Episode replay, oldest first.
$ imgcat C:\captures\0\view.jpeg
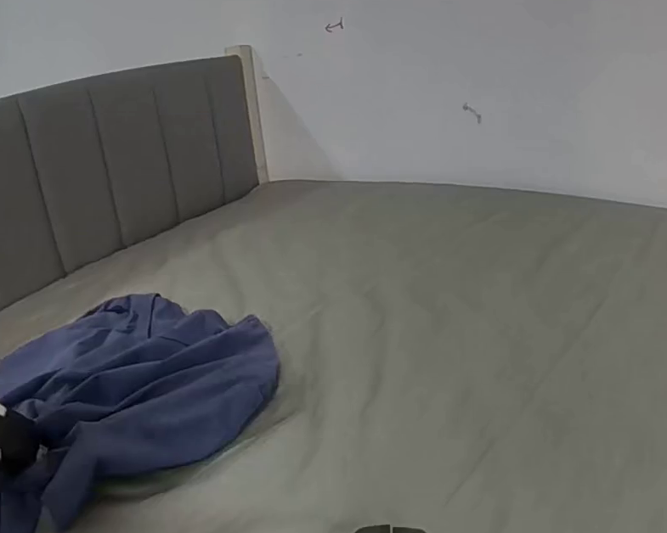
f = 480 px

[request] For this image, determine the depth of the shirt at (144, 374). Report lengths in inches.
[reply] 17.4 in
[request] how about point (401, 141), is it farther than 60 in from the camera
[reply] No
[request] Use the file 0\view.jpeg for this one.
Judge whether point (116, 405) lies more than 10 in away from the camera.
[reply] Yes
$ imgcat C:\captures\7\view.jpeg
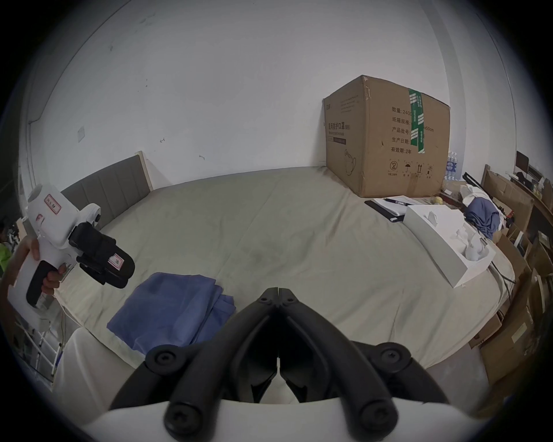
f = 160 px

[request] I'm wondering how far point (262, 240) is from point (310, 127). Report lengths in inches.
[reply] 37.8 in
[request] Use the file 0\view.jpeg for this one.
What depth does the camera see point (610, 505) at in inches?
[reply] 10.1 in
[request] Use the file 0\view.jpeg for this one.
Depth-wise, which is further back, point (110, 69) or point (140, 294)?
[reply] Point (110, 69)
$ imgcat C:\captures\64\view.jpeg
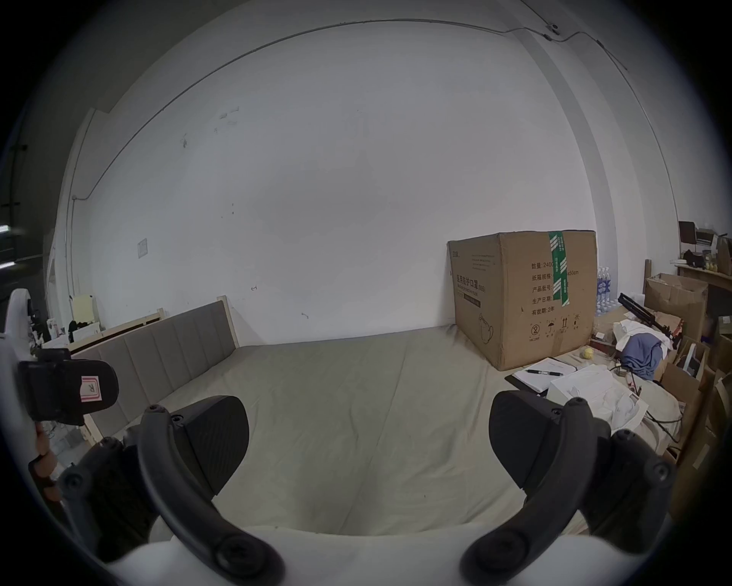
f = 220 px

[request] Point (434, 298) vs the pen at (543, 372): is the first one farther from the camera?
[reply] Yes
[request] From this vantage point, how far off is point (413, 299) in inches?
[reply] 50.0 in
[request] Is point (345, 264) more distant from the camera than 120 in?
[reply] No
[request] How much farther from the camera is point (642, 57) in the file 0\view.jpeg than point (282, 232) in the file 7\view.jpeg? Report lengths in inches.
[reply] 13.4 in
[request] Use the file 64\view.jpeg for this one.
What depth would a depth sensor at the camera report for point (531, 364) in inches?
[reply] 25.5 in
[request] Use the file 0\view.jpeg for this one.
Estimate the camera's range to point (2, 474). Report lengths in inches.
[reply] 12.8 in
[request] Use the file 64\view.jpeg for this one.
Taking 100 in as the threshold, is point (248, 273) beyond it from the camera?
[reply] No
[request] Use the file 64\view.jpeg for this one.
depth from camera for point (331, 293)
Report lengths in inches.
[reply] 51.2 in
